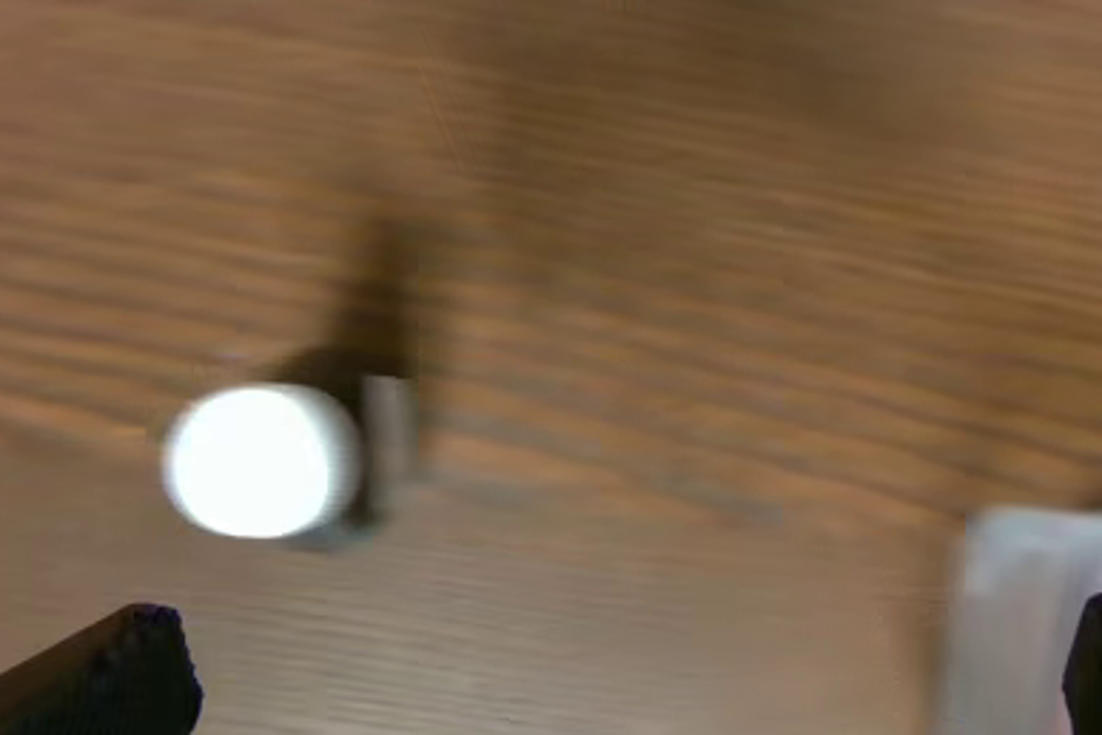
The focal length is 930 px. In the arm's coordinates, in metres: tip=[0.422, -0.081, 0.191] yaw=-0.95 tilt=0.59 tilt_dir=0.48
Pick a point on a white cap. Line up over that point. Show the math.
White cap: at (263, 451)
Spot straight below the gripper: (542, 510)
Gap right in the picture ≈ -0.057 m
Gap up in the picture ≈ 0.019 m
Picture right, in the arm's axes = (cos(yaw), sin(yaw)) = (cos(-0.95), sin(-0.95)) = (0.582, -0.813)
Picture up, in the arm's axes = (-sin(yaw), cos(yaw)) = (0.813, 0.582)
Move = gap right · picture right + gap up · picture up = -0.057 · (0.582, -0.813) + 0.019 · (0.813, 0.582) = (-0.018, 0.057) m
Target = tip + move = (0.422, -0.081) + (-0.018, 0.057) = (0.404, -0.024) m
Distance to move = √((-0.018)² + 0.057²) = 0.060 m
Lined up before moving (within 0.02 m)? 0.060 ≥ 0.02, so no
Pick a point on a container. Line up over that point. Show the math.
Container: at (1046, 559)
Spot straight below the gripper: (542, 510)
Gap right in the picture ≈ 0.165 m
Gap up in the picture ≈ -0.016 m
Picture right, in the arm's axes = (cos(yaw), sin(yaw)) = (cos(-0.95), sin(-0.95)) = (0.582, -0.813)
Picture up, in the arm's axes = (-sin(yaw), cos(yaw)) = (0.813, 0.582)
Move = gap right · picture right + gap up · picture up = 0.165 · (0.582, -0.813) + (-0.016) · (0.813, 0.582) = (0.083, -0.143) m
Target = tip + move = (0.422, -0.081) + (0.083, -0.143) = (0.505, -0.224) m
Distance to move = √(0.083² + (-0.143)²) = 0.165 m
Lined up before moving (within 0.02 m)? 0.165 ≥ 0.02, so no
